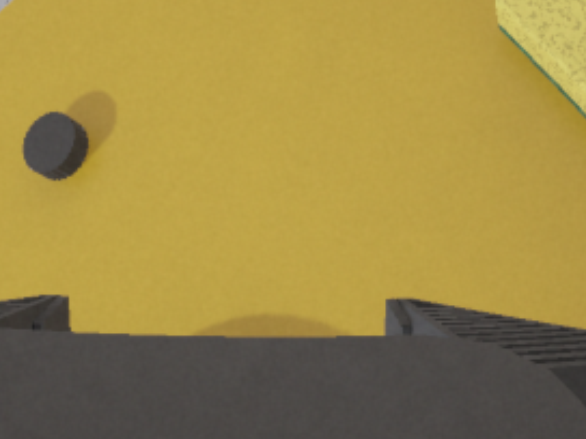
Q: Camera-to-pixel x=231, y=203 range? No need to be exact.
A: around 41 centimeters
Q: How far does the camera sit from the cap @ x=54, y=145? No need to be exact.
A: around 44 centimeters
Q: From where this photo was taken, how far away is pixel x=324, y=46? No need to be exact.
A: around 42 centimeters
